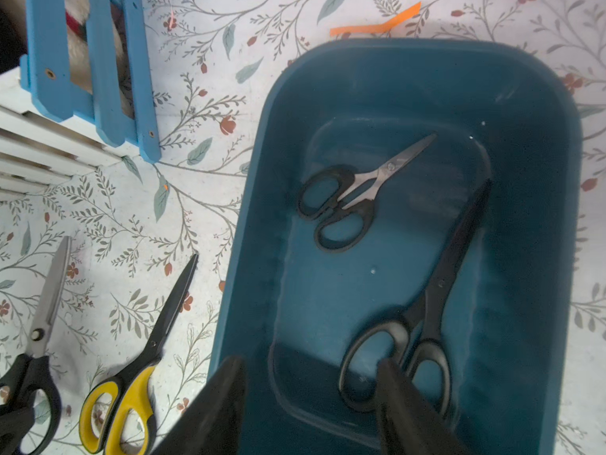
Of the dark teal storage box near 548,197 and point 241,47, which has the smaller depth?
Looks like the dark teal storage box near 548,197.
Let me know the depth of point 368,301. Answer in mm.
203 mm or so.
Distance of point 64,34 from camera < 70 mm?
No.
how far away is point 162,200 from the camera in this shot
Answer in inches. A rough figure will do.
Roughly 10 in.
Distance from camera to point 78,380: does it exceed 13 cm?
Yes.
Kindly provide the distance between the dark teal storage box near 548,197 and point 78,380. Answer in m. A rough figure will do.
Around 0.39 m, point to point.
